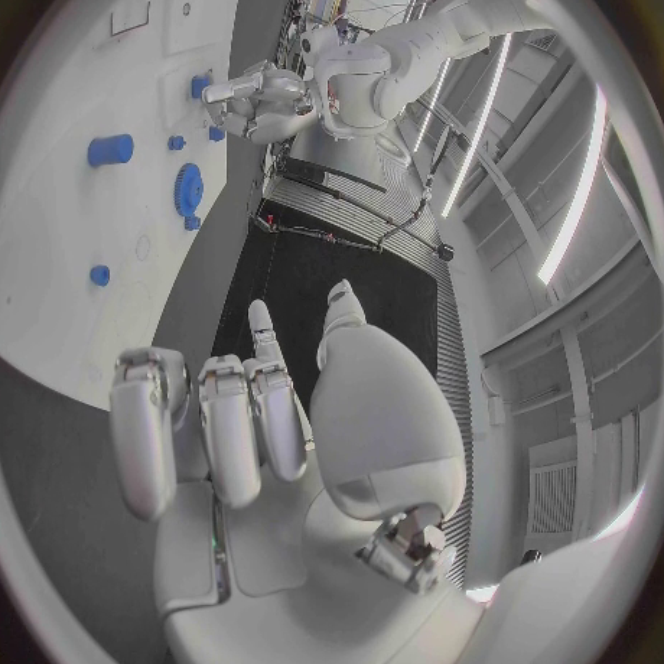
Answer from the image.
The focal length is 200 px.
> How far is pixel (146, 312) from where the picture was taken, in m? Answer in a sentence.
The estimated depth of pixel (146, 312) from the camera is 0.177 m.
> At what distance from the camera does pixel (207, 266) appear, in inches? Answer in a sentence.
Seen from the camera, pixel (207, 266) lies at a depth of 14.4 in.
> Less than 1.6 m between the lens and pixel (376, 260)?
yes
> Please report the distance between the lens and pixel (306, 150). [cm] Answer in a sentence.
The distance from the camera to pixel (306, 150) is 57.4 cm.
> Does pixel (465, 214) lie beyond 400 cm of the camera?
no
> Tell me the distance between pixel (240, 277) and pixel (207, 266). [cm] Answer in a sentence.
Pixel (240, 277) and pixel (207, 266) sit about 51.0 cm from each other.
